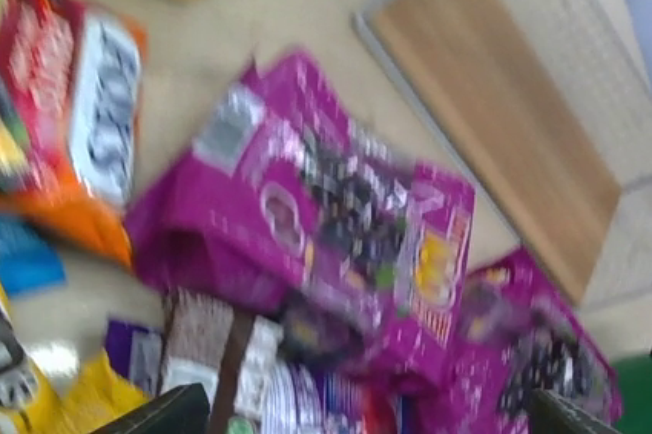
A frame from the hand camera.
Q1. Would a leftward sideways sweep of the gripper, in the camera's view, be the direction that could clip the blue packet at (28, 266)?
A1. yes

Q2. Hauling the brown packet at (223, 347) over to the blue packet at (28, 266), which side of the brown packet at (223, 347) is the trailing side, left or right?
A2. right

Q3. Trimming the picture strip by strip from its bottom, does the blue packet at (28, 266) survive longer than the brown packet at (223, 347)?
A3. yes

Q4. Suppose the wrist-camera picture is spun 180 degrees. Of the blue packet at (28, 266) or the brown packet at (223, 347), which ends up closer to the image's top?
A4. the brown packet

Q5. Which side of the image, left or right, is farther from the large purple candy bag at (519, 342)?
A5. left

